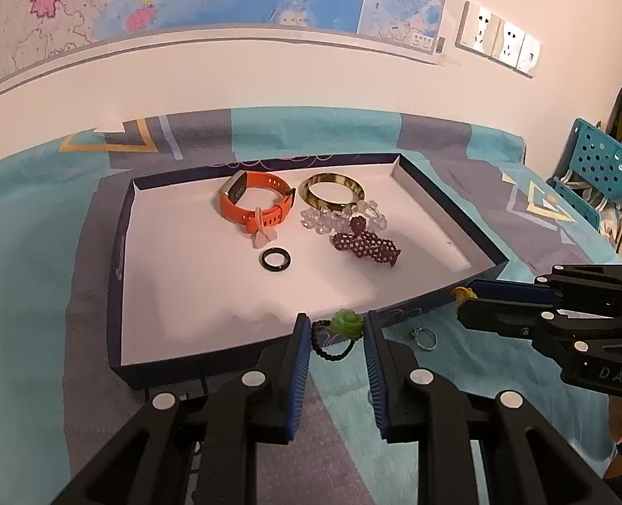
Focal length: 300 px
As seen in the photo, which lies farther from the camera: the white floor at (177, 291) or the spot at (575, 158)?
The spot at (575, 158).
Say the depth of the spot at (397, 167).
Around 13.3 inches.
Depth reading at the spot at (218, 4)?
Around 9.6 inches.
